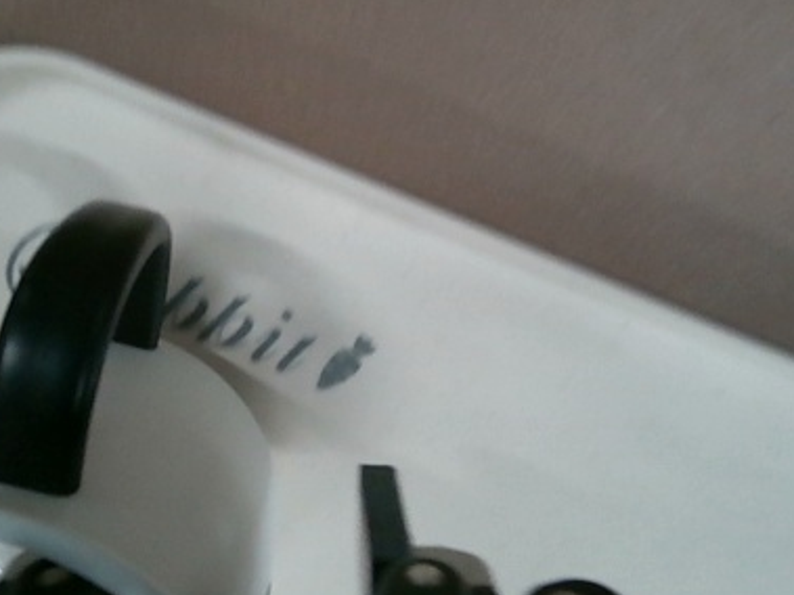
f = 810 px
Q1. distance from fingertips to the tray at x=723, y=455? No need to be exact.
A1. ~4in

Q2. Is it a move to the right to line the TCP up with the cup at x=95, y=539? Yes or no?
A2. No

